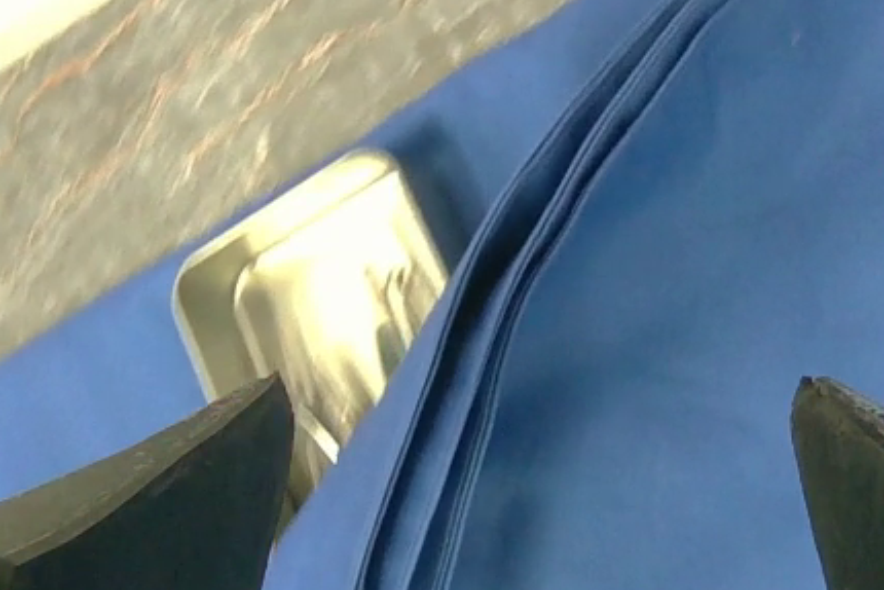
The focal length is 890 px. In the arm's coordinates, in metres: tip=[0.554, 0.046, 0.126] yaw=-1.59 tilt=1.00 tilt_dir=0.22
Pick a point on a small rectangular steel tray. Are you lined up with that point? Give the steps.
Small rectangular steel tray: at (307, 290)
Where the gripper would land if lowered straight down: (676, 380)
Error right in the image ~ -0.123 m
Error up in the image ~ 0.029 m
Image right, in the arm's axes = (cos(yaw), sin(yaw)) = (cos(-1.59), sin(-1.59)) = (-0.019, -1.000)
Image up, in the arm's axes = (-sin(yaw), cos(yaw)) = (1.000, -0.019)
Move = error right * image right + error up * image up = -0.123 * (-0.019, -1.000) + 0.029 * (1.000, -0.019) = (0.031, 0.122) m
Target = tip + move = (0.554, 0.046) + (0.031, 0.122) = (0.585, 0.168) m
Distance to move = sqrt(0.031**2 + 0.122**2) = 0.126 m
Lined up (within 0.02 m)? 0.126 >= 0.02, so no
